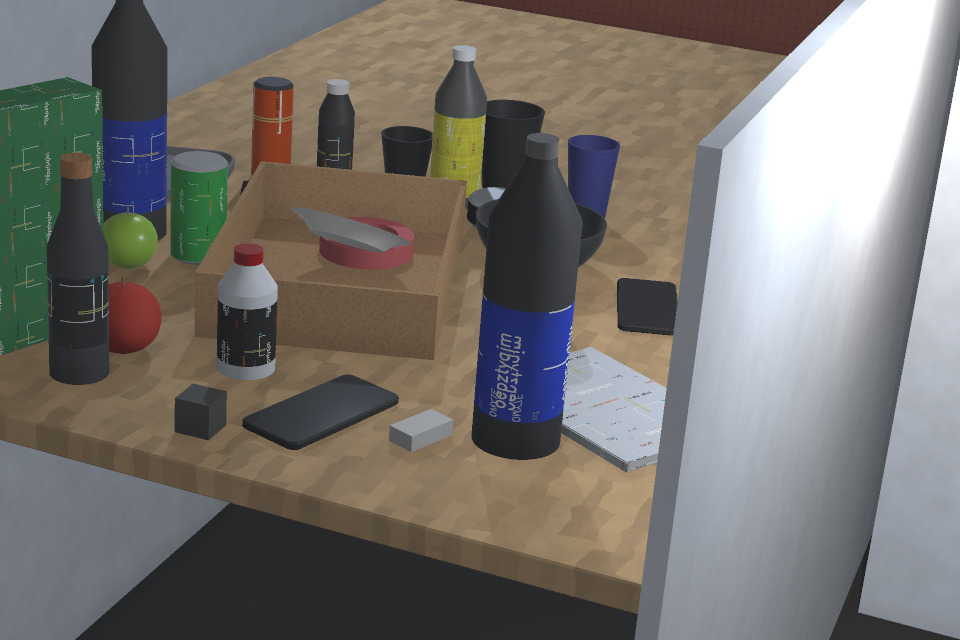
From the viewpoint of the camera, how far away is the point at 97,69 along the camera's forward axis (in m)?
2.109

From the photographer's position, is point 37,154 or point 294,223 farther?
point 294,223

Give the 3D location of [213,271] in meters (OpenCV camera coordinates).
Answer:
(-0.293, -0.053, 1.991)

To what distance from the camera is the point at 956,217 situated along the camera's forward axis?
2744 mm

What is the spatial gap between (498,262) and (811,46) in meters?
0.356

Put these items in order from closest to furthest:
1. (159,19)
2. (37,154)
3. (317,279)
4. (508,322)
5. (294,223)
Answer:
(508,322), (37,154), (317,279), (294,223), (159,19)

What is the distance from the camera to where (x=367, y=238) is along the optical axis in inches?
81.43

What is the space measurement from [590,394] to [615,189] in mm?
688

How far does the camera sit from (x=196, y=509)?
3.108m

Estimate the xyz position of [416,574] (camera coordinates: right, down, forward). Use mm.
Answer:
(-107, 430, 3054)

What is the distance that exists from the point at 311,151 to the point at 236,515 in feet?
2.894

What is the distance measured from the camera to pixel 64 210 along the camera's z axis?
176.8cm

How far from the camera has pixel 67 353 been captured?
1810 mm

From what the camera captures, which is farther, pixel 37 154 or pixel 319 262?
pixel 319 262

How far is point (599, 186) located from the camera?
7.621 feet

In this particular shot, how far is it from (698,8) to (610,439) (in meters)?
1.669

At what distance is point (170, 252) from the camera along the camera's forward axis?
215.3 cm
